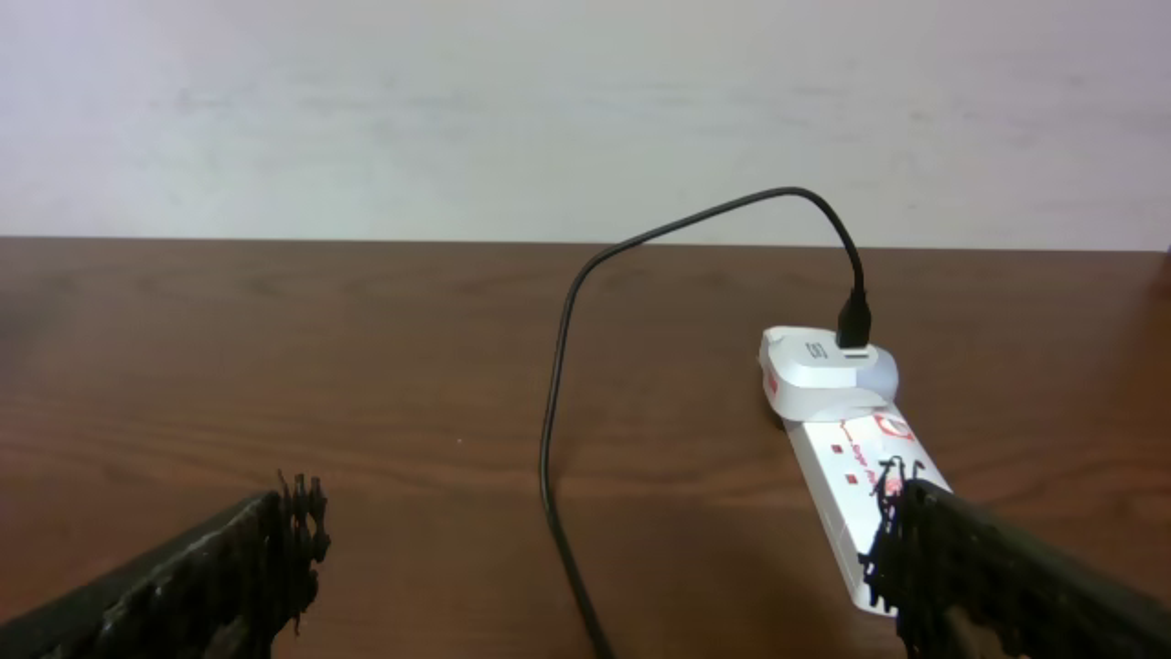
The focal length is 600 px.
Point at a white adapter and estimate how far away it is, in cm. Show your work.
Pixel: (831, 385)
Opposite edges: (806, 479), (914, 434)
Size in pixels = √((914 - 806)² + (479 - 434)²) = 117 px
Real size ≈ 6.1 cm
Distance from the camera = focal length · real size / size in pixels = 600 · 6.1 / 117 = 31.3 cm
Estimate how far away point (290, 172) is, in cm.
60.3
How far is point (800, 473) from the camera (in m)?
0.329
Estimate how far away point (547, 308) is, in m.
0.497
